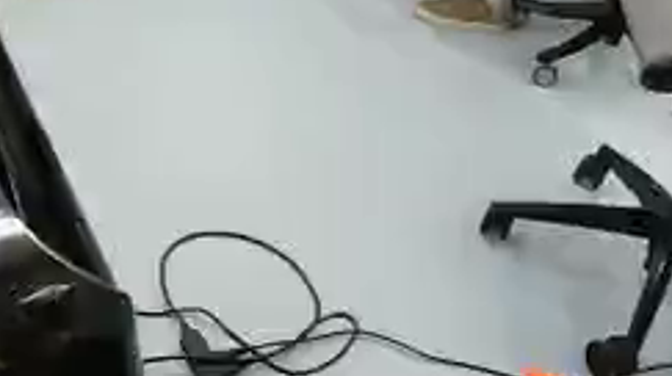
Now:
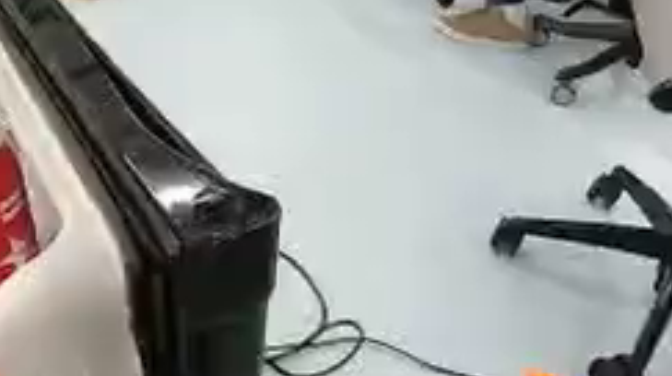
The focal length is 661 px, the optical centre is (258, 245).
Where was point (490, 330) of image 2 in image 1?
[485, 317]
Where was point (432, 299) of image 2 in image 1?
[425, 288]
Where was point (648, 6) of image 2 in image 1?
out of view
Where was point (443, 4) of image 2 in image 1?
out of view
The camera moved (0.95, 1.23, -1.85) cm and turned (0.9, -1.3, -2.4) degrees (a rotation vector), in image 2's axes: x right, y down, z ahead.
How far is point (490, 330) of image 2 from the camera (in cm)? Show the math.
In image 1: (485, 317)
Lens distortion: small
Corrected for the turn = (485, 317) rotated by (-0.9, 1.3, 2.4) degrees = (499, 338)
Parallax in x = 499 - 490 = 9 px, too small to triangulate
Estimated depth ≈ 124.5 cm
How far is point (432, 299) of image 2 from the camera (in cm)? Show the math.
In image 1: (425, 288)
Lens distortion: small
Corrected for the turn = (425, 288) rotated by (-0.9, 1.3, 2.4) degrees = (439, 306)
Parallax in x = 439 - 432 = 7 px, too small to triangulate
Estimated depth ≈ 129.6 cm
